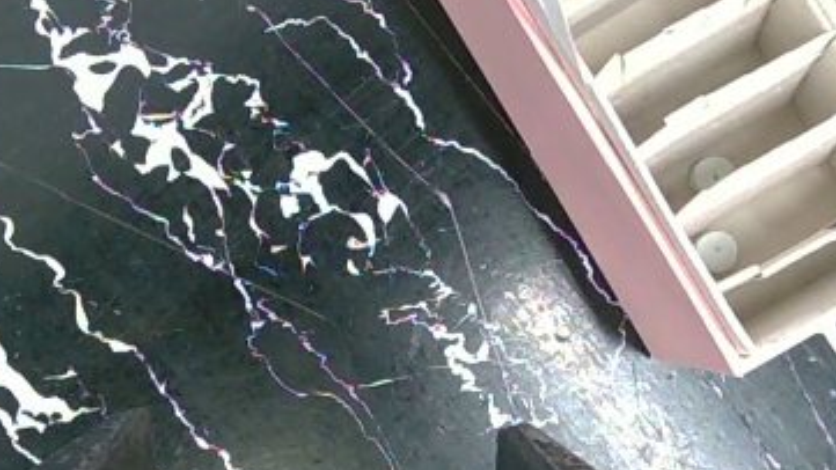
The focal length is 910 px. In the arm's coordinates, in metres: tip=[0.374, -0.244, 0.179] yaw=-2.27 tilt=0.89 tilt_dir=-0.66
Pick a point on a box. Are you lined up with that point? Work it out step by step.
Box: at (749, 84)
Going straight down, the gripper lands at: (355, 389)
Offset right in the image ≈ 0.104 m
Offset up in the image ≈ 0.085 m
Image right, in the arm's axes = (cos(yaw), sin(yaw)) = (cos(-2.27), sin(-2.27)) = (-0.644, -0.765)
Image up, in the arm's axes = (-sin(yaw), cos(yaw)) = (0.765, -0.644)
Move = offset right × image right + offset up × image up = 0.104 × (-0.644, -0.765) + 0.085 × (0.765, -0.644) = (-0.002, -0.134) m
Goal = tip + move = (0.374, -0.244) + (-0.002, -0.134) = (0.372, -0.378) m
Length of the move = √((-0.002)² + (-0.134)²) = 0.134 m
Lined up (within 0.02 m)? 0.134 ≥ 0.02, so no
